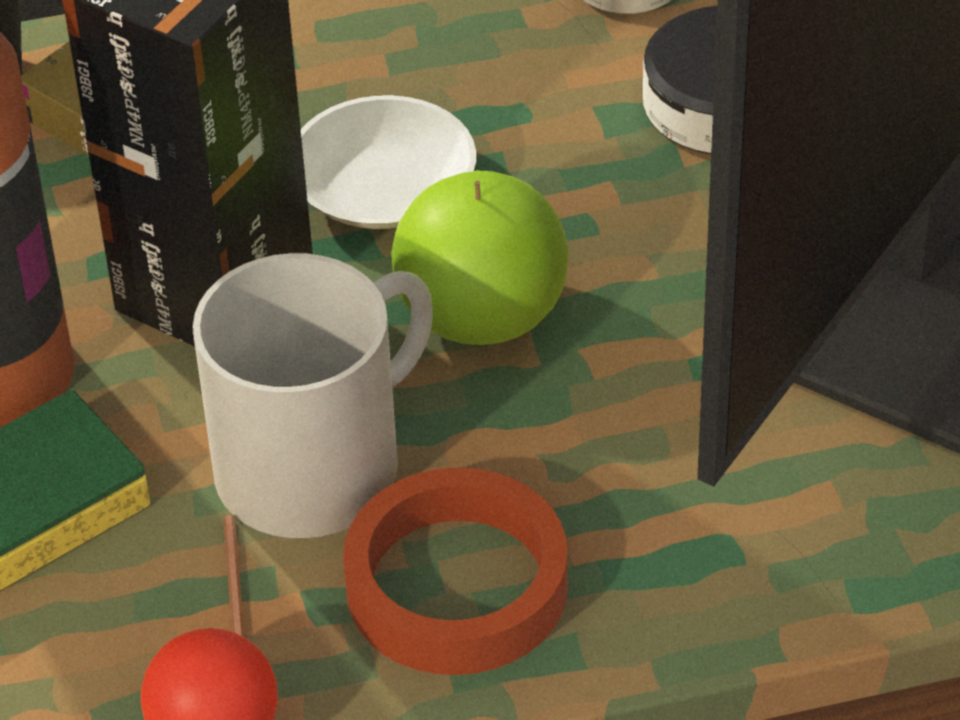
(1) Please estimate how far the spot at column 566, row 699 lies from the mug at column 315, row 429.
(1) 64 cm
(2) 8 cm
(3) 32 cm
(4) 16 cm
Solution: 4
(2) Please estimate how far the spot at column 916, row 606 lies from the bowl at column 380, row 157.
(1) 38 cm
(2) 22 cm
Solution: 1
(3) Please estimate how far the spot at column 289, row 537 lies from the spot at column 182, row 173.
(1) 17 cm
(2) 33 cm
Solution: 1
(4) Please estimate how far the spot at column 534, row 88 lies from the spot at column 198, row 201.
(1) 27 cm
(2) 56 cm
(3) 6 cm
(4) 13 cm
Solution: 1
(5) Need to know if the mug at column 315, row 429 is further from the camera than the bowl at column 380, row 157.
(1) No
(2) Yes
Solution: 1
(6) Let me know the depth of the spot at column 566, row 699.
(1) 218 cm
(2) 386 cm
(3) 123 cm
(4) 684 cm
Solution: 3
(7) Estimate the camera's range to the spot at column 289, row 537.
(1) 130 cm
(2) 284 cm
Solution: 1
